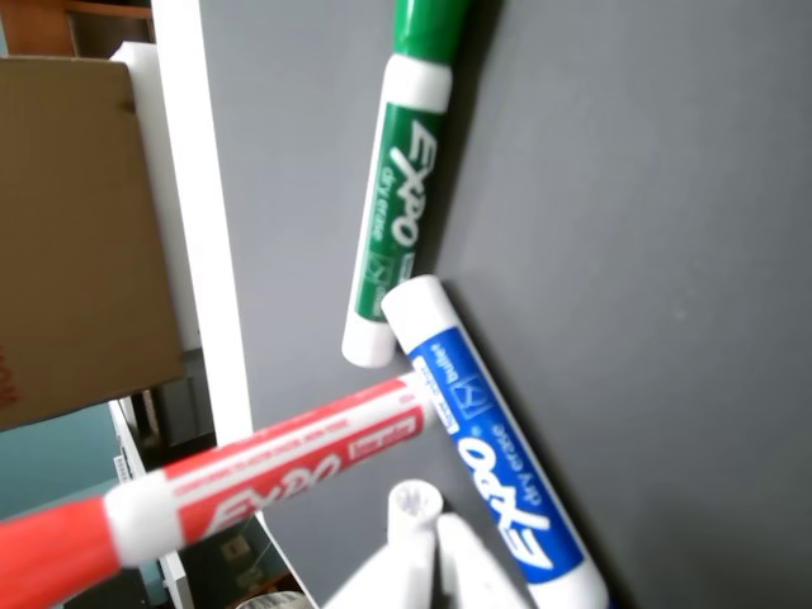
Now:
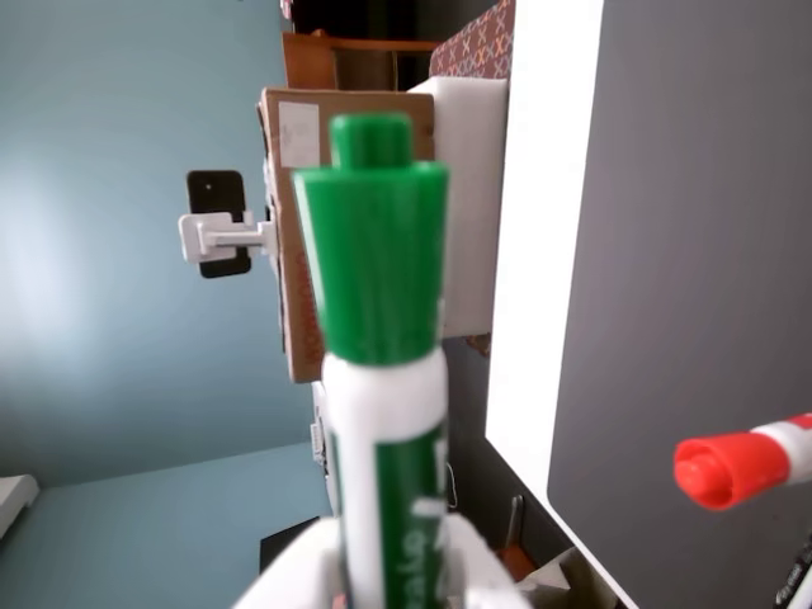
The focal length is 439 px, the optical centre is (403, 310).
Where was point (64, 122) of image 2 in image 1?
out of view
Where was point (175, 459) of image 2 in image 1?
out of view
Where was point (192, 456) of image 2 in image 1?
out of view
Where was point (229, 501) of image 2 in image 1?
hidden
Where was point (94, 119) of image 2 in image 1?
out of view
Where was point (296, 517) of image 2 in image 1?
hidden
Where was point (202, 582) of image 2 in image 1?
out of view
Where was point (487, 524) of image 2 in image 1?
hidden
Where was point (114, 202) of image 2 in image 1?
out of view
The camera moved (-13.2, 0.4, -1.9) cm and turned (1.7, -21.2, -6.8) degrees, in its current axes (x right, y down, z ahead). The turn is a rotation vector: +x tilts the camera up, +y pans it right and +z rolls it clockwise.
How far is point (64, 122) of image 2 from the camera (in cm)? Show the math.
Same point in image 1: out of view, so can't triangulate
Depth by eye ~ 248.3 cm
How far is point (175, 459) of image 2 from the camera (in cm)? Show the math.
Same point in image 1: out of view, so can't triangulate
Depth by eye ~ 341.4 cm
